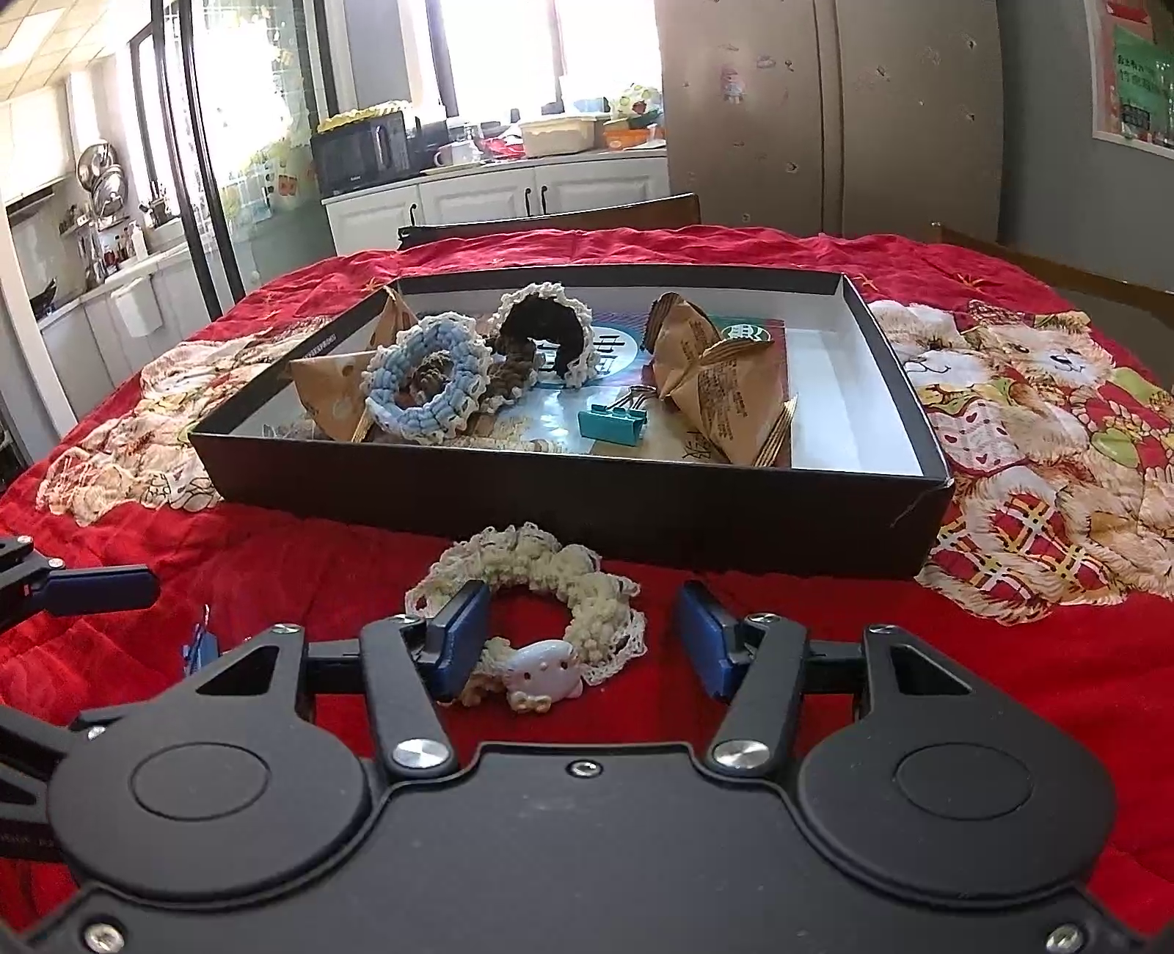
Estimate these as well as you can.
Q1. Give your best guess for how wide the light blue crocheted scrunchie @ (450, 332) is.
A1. 0.063 m

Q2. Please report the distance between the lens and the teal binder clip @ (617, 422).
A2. 0.226 m

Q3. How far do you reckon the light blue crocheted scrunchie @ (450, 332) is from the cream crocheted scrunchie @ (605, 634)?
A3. 0.167 m

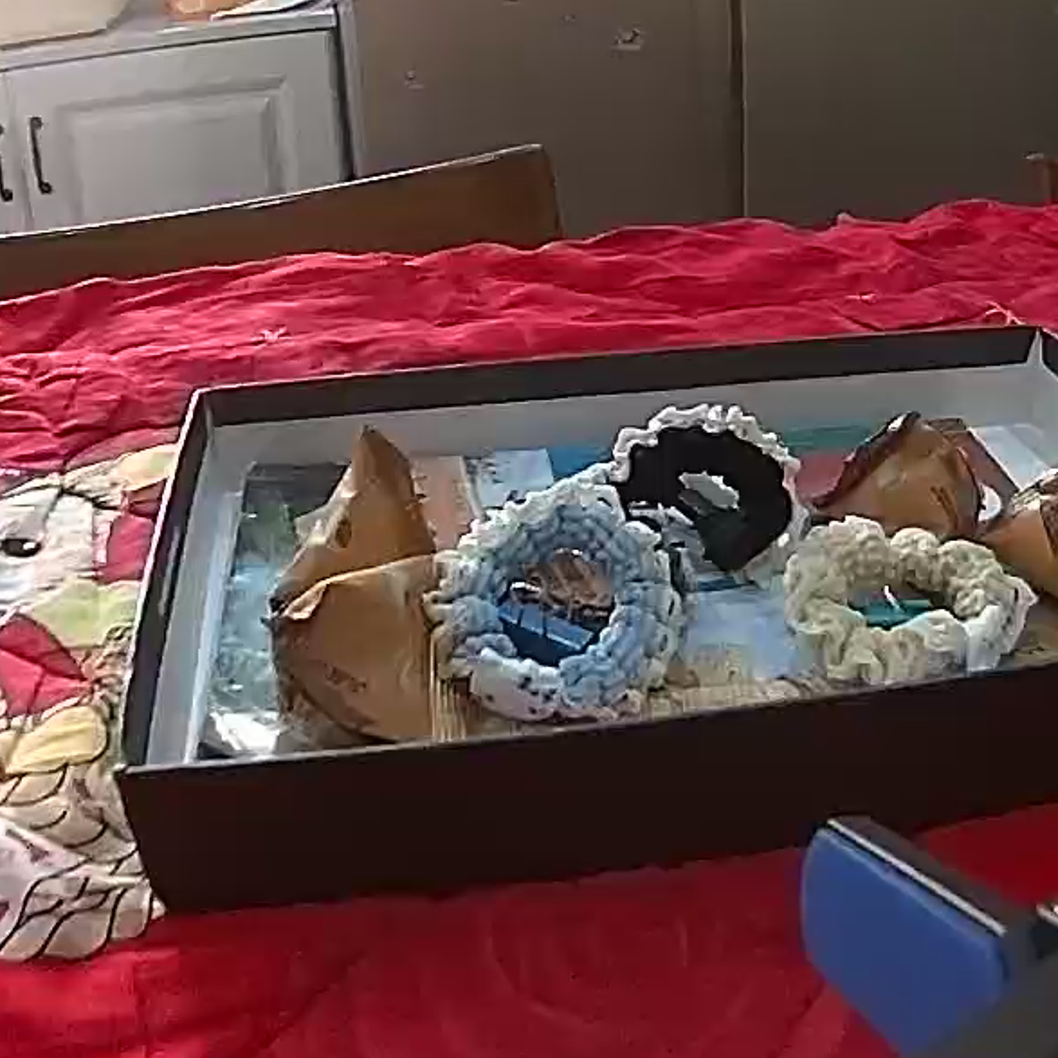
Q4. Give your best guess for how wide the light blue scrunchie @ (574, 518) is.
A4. 0.061 m

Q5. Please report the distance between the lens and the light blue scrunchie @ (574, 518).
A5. 0.348 m

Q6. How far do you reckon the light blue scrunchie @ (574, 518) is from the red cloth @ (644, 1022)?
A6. 0.140 m

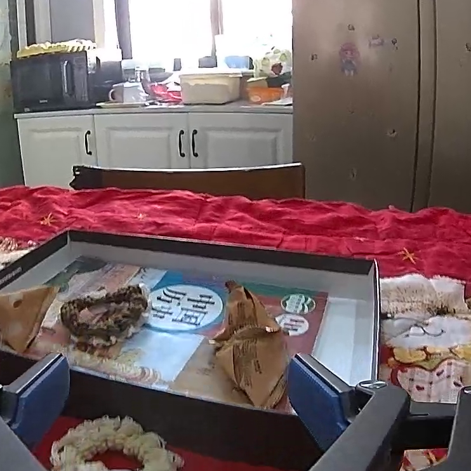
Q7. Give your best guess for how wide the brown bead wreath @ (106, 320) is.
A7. 0.065 m

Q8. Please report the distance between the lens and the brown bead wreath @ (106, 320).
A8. 0.358 m

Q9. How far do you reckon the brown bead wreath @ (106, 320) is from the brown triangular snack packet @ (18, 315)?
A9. 0.068 m

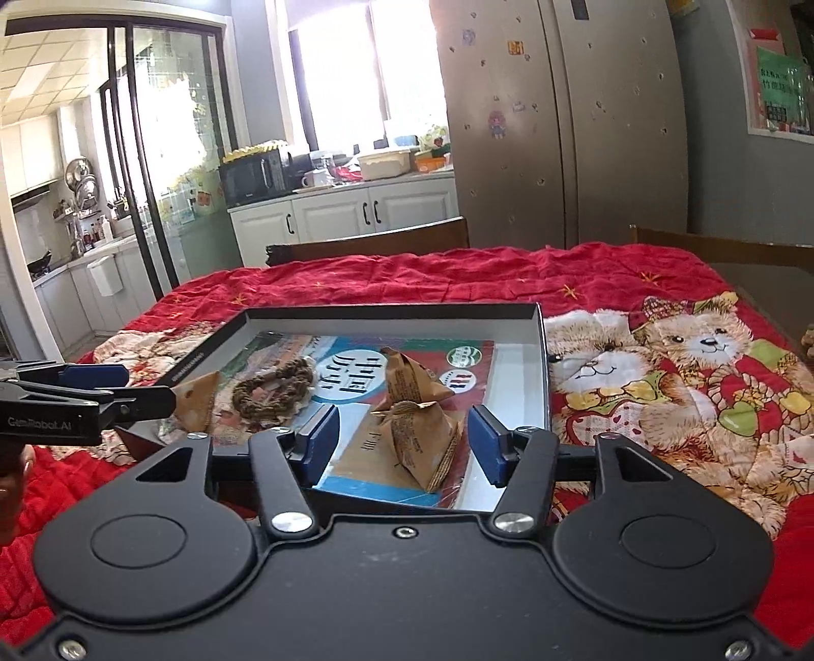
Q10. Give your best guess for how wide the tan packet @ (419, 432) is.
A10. 0.049 m

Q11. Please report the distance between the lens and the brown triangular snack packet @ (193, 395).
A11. 0.262 m

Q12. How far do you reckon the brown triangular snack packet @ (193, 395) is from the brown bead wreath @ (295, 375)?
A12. 0.088 m

